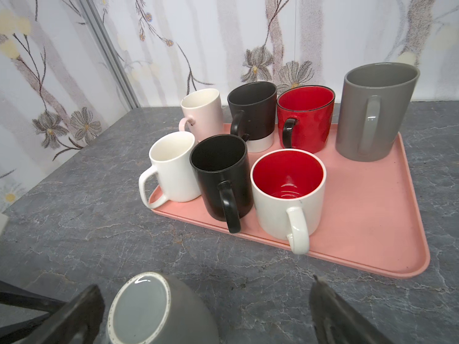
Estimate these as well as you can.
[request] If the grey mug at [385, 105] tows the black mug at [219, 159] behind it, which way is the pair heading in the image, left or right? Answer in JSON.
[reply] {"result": "right"}
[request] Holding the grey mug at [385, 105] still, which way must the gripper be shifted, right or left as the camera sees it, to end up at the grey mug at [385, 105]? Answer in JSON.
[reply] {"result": "right"}
